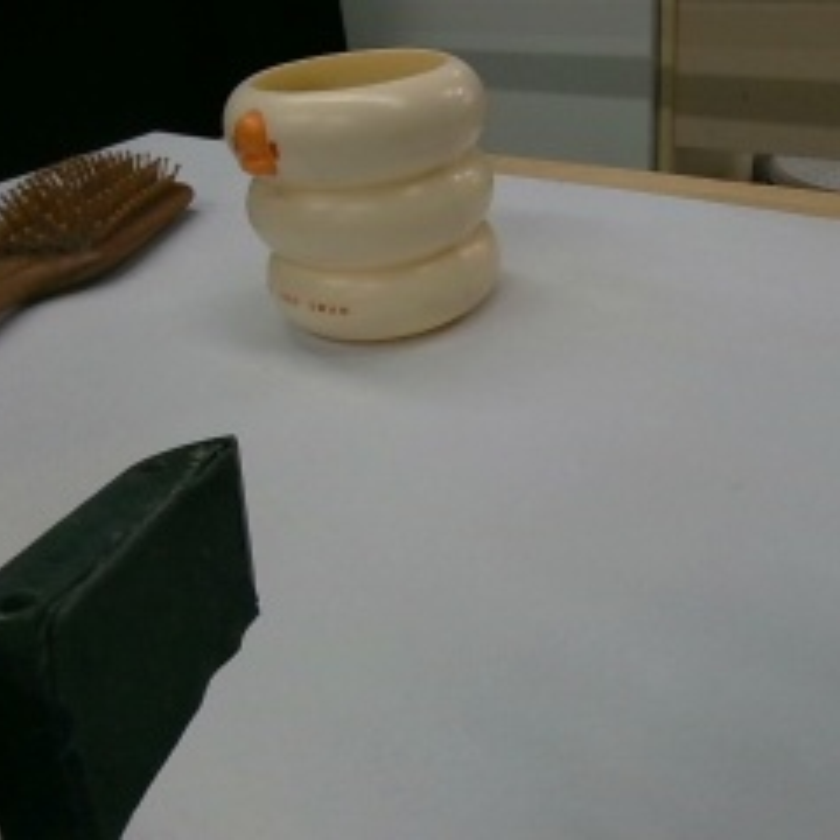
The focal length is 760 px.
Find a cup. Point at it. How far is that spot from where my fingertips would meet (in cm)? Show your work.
Where the fingertips would meet: at (579, 463), depth ≈ 11.2 cm
Cup: at (355, 124), depth ≈ 26.6 cm
Forward = object depth - fingertip depth = 26.6 - 11.2 = 15.4 cm
Right of the fingertips ≈ -6.6 cm
Down from the fingertips ≈ -11.0 cm
Total distance = √(forward² + right² + down²) = √(15.4² + (-6.6)² + (-11.0)²) = 20.0 cm
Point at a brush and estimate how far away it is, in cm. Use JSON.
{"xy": [71, 222], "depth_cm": 39.8}
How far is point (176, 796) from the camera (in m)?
0.16
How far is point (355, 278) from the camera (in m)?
0.30
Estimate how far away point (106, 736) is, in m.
0.07
